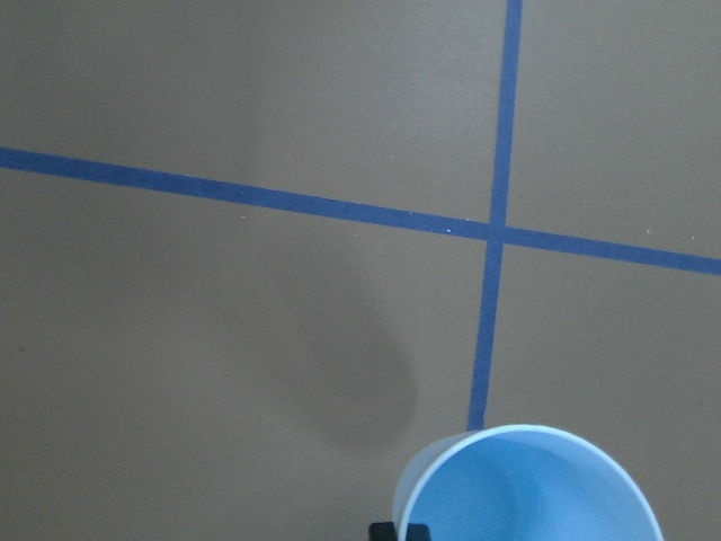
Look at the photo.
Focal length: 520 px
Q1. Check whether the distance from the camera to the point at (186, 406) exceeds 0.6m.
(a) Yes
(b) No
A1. (b) No

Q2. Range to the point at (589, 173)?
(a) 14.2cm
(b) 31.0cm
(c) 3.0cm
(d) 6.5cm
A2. (b) 31.0cm

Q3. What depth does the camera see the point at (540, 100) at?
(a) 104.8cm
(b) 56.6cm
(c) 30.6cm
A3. (c) 30.6cm

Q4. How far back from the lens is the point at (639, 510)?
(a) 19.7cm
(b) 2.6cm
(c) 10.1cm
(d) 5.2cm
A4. (a) 19.7cm

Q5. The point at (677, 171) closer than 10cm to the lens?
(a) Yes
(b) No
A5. (b) No

